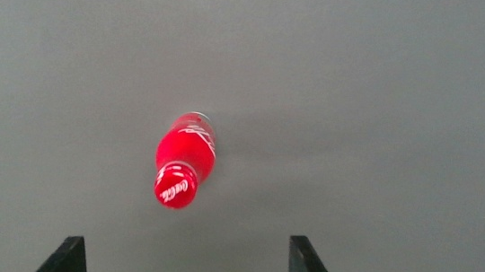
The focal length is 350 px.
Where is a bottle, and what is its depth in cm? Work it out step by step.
Pixel: (186, 150)
Edges: (155, 158), (214, 162)
Size in pixels = √((214 − 155)² + (162 − 158)²) = 59 px
Actual size ≈ 4.8 cm
Depth = focal length × actual size ÷ size in pixels = 350 × 4.8 ÷ 59 = 28.5 cm
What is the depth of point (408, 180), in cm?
41.2
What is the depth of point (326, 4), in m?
0.381
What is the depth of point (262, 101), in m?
0.398
